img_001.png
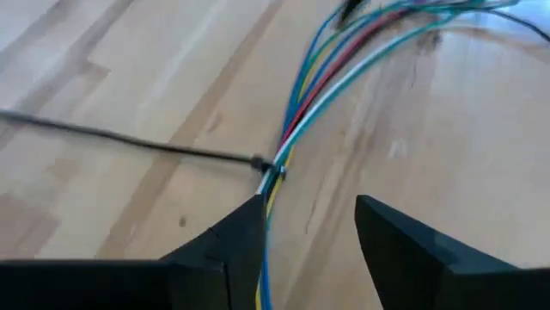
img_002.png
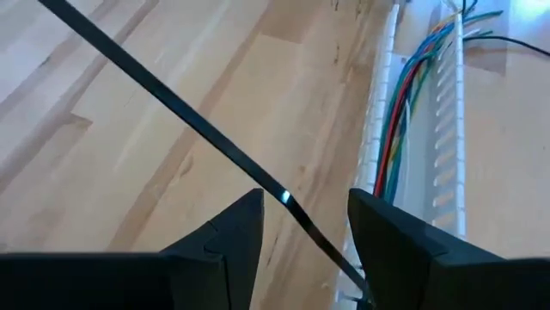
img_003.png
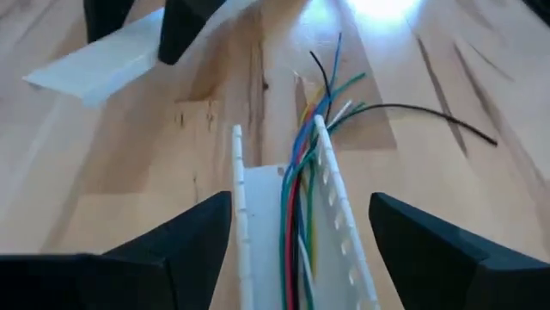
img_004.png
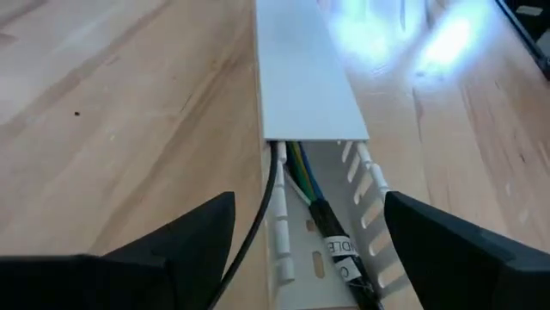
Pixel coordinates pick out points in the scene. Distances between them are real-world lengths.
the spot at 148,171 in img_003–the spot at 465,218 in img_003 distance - 8.1 inches.
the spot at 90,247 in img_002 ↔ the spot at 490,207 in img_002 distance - 10.7 inches.
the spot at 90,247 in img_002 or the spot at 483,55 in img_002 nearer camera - The spot at 90,247 in img_002.
